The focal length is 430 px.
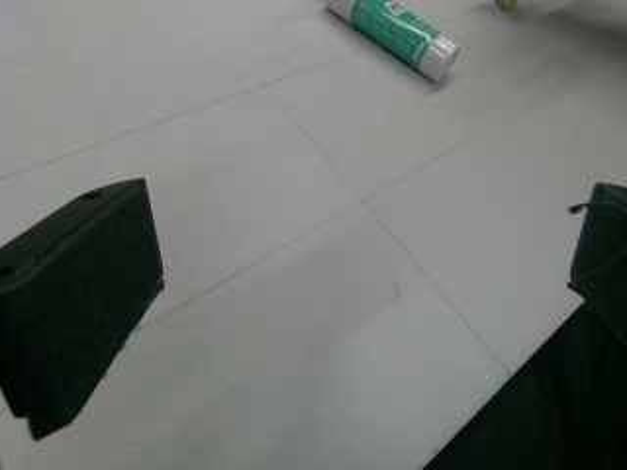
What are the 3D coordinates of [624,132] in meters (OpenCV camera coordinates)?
(0.218, -0.072, 0.285)

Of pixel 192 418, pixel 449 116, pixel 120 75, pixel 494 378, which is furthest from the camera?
pixel 449 116

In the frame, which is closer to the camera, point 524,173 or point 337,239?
point 337,239

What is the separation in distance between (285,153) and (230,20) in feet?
0.36

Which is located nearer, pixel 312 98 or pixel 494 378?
pixel 494 378

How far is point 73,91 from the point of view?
0.22 metres

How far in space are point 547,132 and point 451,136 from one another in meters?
0.07

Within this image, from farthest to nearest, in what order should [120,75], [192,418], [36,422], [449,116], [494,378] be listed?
[449,116] > [120,75] > [494,378] > [192,418] > [36,422]

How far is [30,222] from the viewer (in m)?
0.19

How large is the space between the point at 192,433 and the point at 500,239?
17.3cm

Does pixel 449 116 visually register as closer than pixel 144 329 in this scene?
No

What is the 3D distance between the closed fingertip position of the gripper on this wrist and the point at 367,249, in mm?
100

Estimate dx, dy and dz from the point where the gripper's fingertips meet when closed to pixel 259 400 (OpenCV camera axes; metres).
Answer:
(-0.031, 0.069, 0.058)

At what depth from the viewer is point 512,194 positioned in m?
0.24

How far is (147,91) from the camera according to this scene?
0.759ft

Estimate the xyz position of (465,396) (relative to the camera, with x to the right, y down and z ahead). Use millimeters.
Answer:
(65, 70, 179)

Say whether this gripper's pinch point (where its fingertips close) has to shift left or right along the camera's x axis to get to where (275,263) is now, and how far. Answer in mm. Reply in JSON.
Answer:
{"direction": "left", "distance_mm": 28}

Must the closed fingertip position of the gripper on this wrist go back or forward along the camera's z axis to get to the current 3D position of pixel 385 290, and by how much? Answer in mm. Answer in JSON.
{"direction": "forward", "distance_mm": 89}

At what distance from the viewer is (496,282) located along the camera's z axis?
20.9 centimetres

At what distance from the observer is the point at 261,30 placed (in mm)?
271

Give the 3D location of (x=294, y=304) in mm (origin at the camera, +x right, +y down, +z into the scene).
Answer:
(-8, 30, 186)

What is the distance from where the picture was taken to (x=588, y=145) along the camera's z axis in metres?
0.27

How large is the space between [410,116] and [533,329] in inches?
5.47

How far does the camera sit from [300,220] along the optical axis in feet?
0.68

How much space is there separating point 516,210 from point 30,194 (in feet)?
0.79

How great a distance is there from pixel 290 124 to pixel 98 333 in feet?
0.60

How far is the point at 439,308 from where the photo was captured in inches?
7.74
